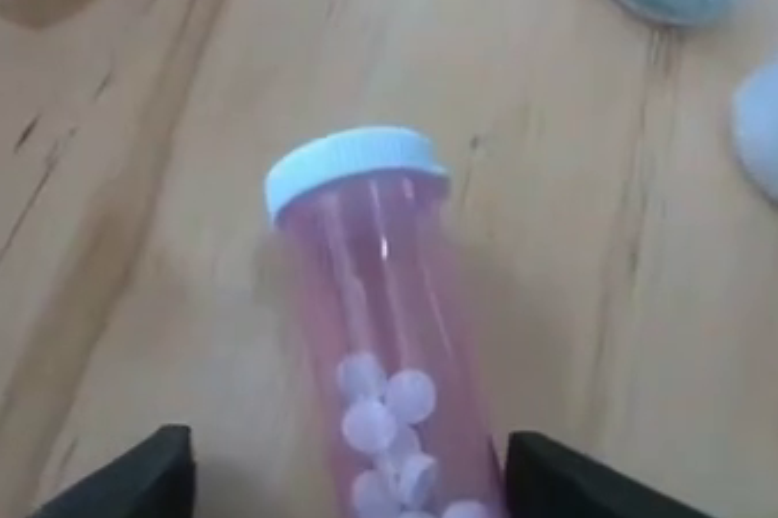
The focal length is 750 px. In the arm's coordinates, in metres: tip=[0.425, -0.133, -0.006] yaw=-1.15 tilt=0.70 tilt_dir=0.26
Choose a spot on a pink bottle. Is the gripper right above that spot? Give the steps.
Pink bottle: pixel (387, 452)
Where the gripper would land: (363, 467)
Error right in the image ≈ 0.002 m
Error up in the image ≈ 0.001 m
Image right, in the arm's axes = (cos(yaw), sin(yaw)) = (cos(-1.15), sin(-1.15)) = (0.408, -0.913)
Image up, in the arm's axes = (-sin(yaw), cos(yaw)) = (0.913, 0.408)
Move = error right × image right + error up × image up = 0.002 × (0.408, -0.913) + 0.001 × (0.913, 0.408) = (0.002, -0.001) m
Target = tip + move = (0.425, -0.133) + (0.002, -0.001) = (0.427, -0.134) m
Distance to move = √(0.002² + (-0.001)²) = 0.002 m
Lined up (within 0.02 m)? 0.002 < 0.02, so yes
